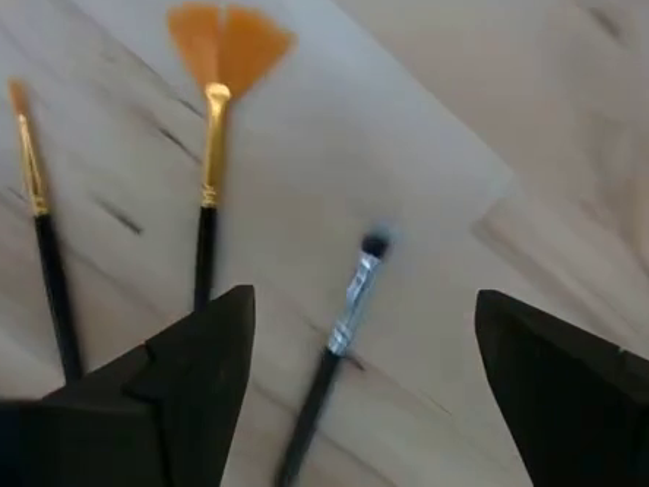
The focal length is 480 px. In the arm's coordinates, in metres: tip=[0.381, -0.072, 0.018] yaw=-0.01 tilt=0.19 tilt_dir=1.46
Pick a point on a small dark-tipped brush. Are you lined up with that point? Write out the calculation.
Small dark-tipped brush: at (350, 309)
Going straight down, the gripper lands at: (358, 272)
Offset right in the image ≈ -0.003 m
Offset up in the image ≈ -0.012 m
Image right, in the arm's axes = (cos(yaw), sin(yaw)) = (cos(-0.01), sin(-0.01)) = (1.000, -0.010)
Image up, in the arm's axes = (-sin(yaw), cos(yaw)) = (0.010, 1.000)
Move = offset right × image right + offset up × image up = -0.003 × (1.000, -0.010) + (-0.012) × (0.010, 1.000) = (-0.003, -0.012) m
Goal = tip + move = (0.381, -0.072) + (-0.003, -0.012) = (0.378, -0.084) m
Length of the move = √((-0.003)² + (-0.012)²) = 0.012 m
Lined up (within 0.02 m)? 0.012 < 0.02, so yes
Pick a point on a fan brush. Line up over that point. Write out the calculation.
Fan brush: at (221, 62)
Going straight down, the gripper lands at: (358, 272)
Offset right in the image ≈ -0.039 m
Offset up in the image ≈ 0.058 m
Image right, in the arm's axes = (cos(yaw), sin(yaw)) = (cos(-0.01), sin(-0.01)) = (1.000, -0.010)
Image up, in the arm's axes = (-sin(yaw), cos(yaw)) = (0.010, 1.000)
Move = offset right × image right + offset up × image up = -0.039 × (1.000, -0.010) + 0.058 × (0.010, 1.000) = (-0.038, 0.058) m
Goal = tip + move = (0.381, -0.072) + (-0.038, 0.058) = (0.343, -0.014) m
Length of the move = √((-0.038)² + 0.058²) = 0.069 m
Lined up before the move (within 0.02 m)? 0.069 ≥ 0.02, so no
